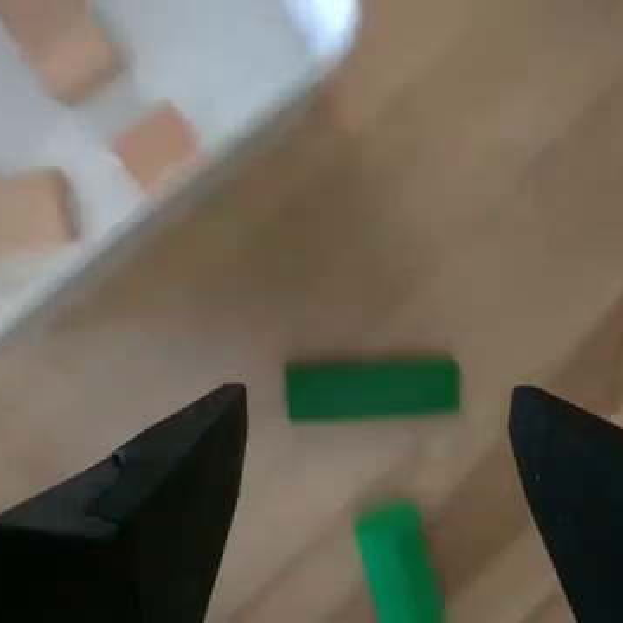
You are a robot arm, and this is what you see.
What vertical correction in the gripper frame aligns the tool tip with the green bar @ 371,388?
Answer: 5.5 cm down.
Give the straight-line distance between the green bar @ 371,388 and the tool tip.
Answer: 13.0 cm.
